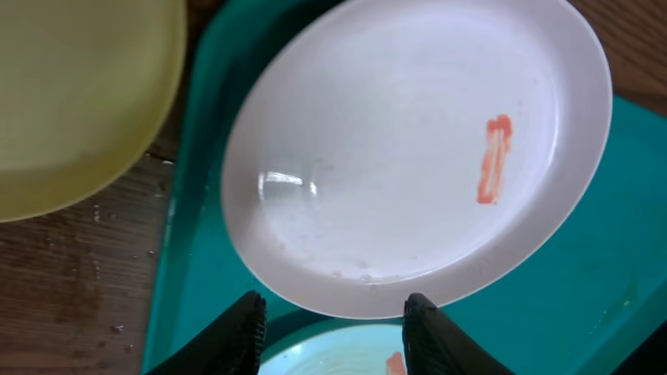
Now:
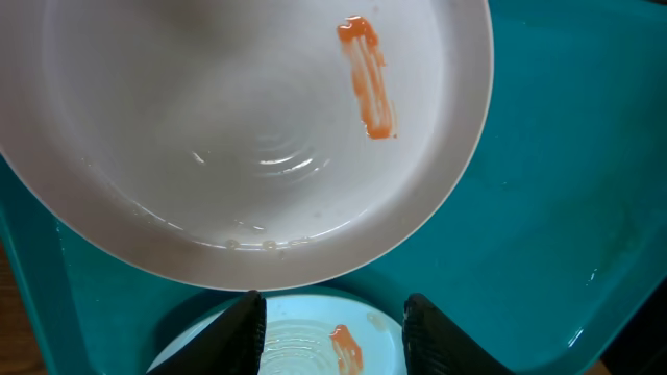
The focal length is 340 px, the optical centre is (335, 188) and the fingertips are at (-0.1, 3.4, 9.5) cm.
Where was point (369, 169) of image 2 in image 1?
[465, 226]
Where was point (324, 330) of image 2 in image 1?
[384, 356]
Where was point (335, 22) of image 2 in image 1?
[488, 116]
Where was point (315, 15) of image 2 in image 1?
[473, 107]
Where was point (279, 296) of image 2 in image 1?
[361, 325]
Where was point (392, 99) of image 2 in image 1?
[504, 177]
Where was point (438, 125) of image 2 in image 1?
[531, 201]
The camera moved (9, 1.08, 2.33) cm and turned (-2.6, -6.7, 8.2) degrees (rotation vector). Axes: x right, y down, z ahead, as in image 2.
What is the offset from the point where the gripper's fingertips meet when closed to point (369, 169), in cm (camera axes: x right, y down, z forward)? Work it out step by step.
Match in image 1: (465, 226)
Lens distortion: small
Corrected for the turn = (465, 226) rotated by (2.6, 6.7, -8.2) degrees = (516, 189)
Disparity in x = 516 - 369 = 147 px
Pixels from centre = 516 - 335 = 181 px
Depth = (focal length * move right - pixels from centre * move ahead) / disparity = (340 * 9 - 181 * 2.33) / 147 = (3060 - 421.73) / 147 = 2638.27 / 147 = 17.9 cm
Right of the camera = (x - centre x) * depth / focal length = (369 - 335) * 17.9 / 340 = 1.8 cm
Down from the camera = (y - centre y) * depth / focal length = (169 - 188) * 17.9 / 340 = -1.0 cm
Offset = (right, down, depth) - fingertips = (1.8, -1.0, 17.9) - (-0.1, 3.4, 9.5) = (1.9, -4.4, 8.4) cm
Between the fingers? no
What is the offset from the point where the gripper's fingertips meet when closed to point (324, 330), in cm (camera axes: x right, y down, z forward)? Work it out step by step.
Match in image 1: (384, 356)
Lens distortion: small
Corrected for the turn = (384, 356) rotated by (2.6, 6.7, -8.2) degrees = (447, 330)
Disparity in x = 447 - 324 = 123 px
Pixels from centre = 447 - 335 = 112 px
Depth = (focal length * move right - pixels from centre * move ahead) / disparity = (340 * 9 - 112 * 2.33) / 123 = (3060 - 260.96) / 123 = 2799.04 / 123 = 22.8 cm
Right of the camera = (x - centre x) * depth / focal length = (324 - 335) * 22.8 / 340 = -0.7 cm
Down from the camera = (y - centre y) * depth / focal length = (330 - 188) * 22.8 / 340 = 9.5 cm
Offset = (right, down, depth) - fingertips = (-0.7, 9.5, 22.8) - (-0.1, 3.4, 9.5) = (-0.6, 6.1, 13.3) cm
Between the fingers? no
